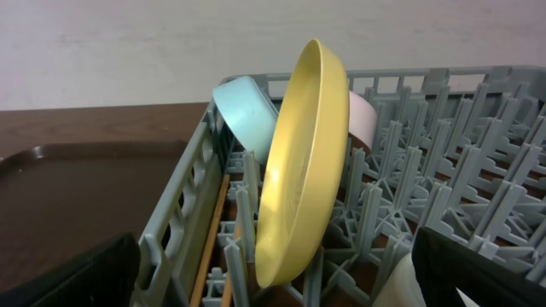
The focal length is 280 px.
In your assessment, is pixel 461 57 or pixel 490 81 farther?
pixel 461 57

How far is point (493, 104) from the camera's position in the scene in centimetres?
44.5

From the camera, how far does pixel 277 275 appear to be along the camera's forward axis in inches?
6.03

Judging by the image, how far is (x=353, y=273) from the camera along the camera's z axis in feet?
0.833

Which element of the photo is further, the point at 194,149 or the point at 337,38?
the point at 337,38

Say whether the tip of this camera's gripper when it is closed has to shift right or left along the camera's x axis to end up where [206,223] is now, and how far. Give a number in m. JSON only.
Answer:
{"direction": "left", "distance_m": 0.063}

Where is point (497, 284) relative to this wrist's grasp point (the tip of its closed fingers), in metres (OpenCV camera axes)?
(0.051, -0.005, -0.034)

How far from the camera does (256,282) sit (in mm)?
249

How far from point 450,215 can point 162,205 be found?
0.287 meters

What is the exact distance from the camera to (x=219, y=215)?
0.971 feet

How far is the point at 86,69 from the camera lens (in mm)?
575

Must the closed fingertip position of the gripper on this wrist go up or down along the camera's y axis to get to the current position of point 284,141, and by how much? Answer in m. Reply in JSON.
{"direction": "up", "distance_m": 0.047}

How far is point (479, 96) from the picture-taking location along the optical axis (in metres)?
0.438

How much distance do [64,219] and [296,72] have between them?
32.2 centimetres

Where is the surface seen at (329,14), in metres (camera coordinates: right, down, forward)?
(0.112, -0.261, 0.520)

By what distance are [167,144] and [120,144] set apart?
81 millimetres

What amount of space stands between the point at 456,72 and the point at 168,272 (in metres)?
0.481

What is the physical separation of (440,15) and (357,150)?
440 mm

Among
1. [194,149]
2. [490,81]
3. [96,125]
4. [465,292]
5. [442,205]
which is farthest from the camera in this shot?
[96,125]

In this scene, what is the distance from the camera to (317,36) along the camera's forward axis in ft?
1.772

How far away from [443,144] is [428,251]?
0.920 feet

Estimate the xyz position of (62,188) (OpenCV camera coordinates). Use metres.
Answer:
(-0.288, 0.050, 0.380)

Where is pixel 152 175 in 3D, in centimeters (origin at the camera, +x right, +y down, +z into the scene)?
(-16.9, 3.3, 39.5)

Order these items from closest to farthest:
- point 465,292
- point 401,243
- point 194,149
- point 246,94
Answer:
1. point 465,292
2. point 401,243
3. point 194,149
4. point 246,94

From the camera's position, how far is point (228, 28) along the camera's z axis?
0.531 m

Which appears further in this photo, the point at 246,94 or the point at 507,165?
the point at 507,165

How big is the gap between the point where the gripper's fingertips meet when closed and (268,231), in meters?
0.180
